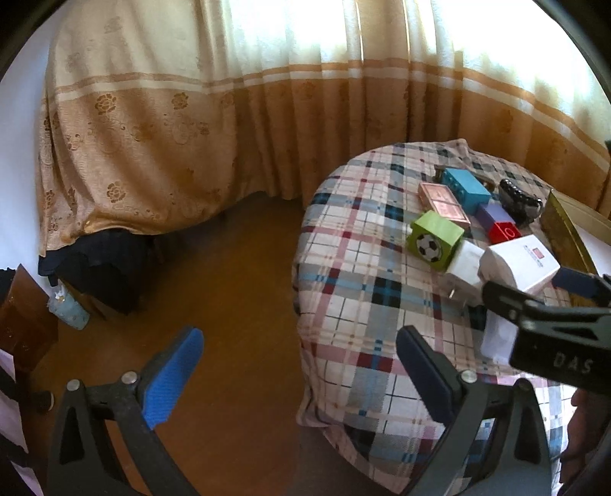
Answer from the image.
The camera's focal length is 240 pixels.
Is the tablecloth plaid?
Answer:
Yes, it's plaid.
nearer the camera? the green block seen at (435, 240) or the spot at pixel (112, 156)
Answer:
The green block seen at (435, 240) sits closer.
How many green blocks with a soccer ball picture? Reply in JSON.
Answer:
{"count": 1}
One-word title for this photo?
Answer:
Tabletop
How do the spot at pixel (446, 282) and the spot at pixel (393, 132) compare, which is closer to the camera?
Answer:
The spot at pixel (446, 282), I think.
